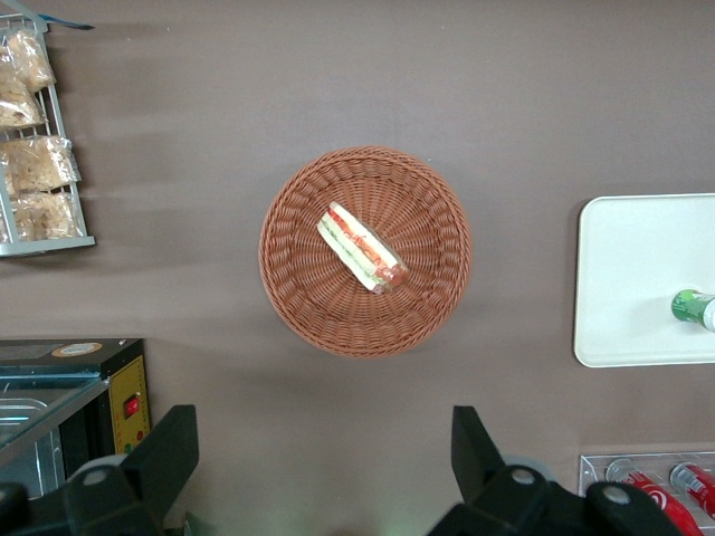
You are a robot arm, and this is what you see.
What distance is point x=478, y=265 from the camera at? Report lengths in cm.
63.1 cm
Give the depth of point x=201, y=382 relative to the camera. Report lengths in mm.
652 mm
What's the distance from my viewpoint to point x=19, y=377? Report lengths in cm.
51.6 cm
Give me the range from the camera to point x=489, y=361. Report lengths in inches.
25.8 in
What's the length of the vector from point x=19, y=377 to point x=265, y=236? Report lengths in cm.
33.7 cm
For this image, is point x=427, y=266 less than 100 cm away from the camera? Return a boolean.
true
